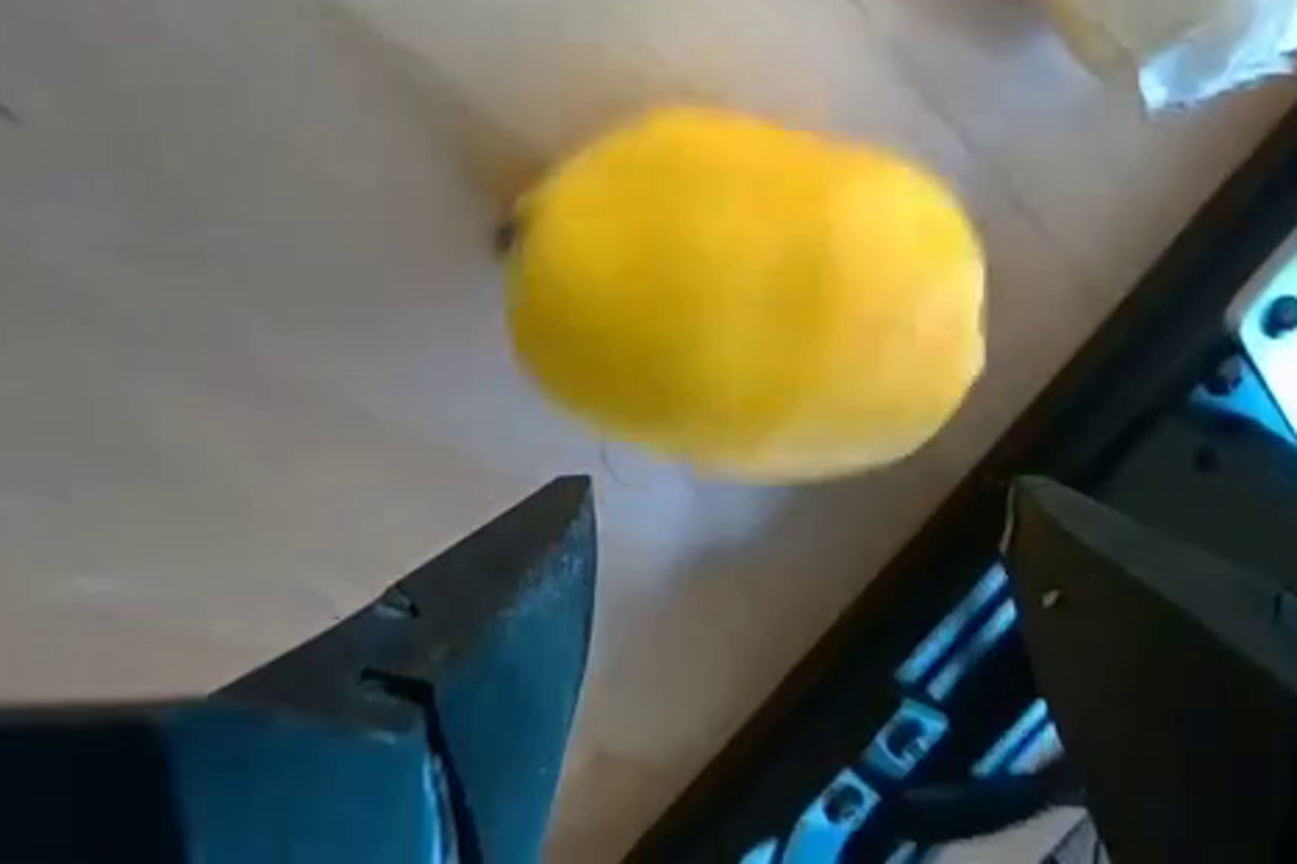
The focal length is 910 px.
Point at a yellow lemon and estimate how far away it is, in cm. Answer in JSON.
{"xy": [748, 265], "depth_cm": 10.3}
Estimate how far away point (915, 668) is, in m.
0.189
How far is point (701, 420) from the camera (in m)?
0.107
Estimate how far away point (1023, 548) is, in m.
0.110
